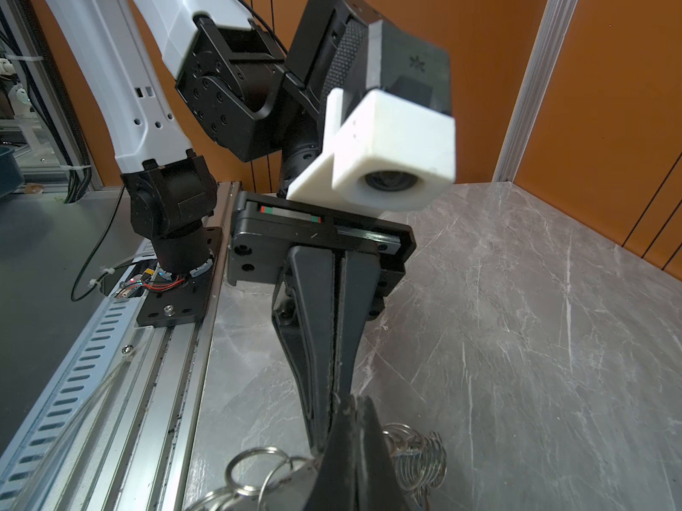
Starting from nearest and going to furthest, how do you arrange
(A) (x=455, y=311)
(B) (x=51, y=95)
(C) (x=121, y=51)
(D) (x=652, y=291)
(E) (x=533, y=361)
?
(C) (x=121, y=51), (E) (x=533, y=361), (A) (x=455, y=311), (D) (x=652, y=291), (B) (x=51, y=95)

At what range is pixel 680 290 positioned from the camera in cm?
41.9

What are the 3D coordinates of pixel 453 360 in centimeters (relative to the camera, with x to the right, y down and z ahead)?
(12.4, 10.8, 31.3)

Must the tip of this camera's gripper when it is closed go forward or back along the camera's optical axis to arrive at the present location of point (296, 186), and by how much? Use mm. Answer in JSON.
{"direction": "forward", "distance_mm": 42}

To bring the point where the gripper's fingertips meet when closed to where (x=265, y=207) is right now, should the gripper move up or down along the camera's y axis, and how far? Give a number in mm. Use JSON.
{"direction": "up", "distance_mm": 69}

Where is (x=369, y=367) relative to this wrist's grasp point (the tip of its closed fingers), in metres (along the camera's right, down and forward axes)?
(0.026, 0.063, 0.211)

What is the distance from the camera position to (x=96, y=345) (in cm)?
32.2

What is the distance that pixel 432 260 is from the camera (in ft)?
1.507

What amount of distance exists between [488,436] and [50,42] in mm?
822

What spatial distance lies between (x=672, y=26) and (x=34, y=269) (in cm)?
103.8

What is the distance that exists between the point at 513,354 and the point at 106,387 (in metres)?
0.418

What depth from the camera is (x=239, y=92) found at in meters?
0.192

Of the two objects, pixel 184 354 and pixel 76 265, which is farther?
pixel 76 265

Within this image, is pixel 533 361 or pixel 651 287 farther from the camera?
pixel 651 287

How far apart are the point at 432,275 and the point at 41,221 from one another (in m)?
0.653

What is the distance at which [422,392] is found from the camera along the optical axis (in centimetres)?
28.5

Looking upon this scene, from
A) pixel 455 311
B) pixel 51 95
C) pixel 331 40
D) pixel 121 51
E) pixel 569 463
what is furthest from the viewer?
pixel 51 95

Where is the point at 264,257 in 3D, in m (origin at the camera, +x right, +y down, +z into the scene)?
(-0.038, 0.001, 0.145)

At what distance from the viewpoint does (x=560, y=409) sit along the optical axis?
0.273 metres

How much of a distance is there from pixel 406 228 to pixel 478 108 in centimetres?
69.3

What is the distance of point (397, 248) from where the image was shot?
0.542 ft

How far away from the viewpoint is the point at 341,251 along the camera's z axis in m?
0.143

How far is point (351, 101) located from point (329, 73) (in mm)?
93

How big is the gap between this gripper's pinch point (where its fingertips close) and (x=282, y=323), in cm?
7.6

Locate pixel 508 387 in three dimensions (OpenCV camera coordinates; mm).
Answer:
(172, 127, 290)

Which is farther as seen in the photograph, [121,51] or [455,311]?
[455,311]

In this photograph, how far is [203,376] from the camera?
0.985ft
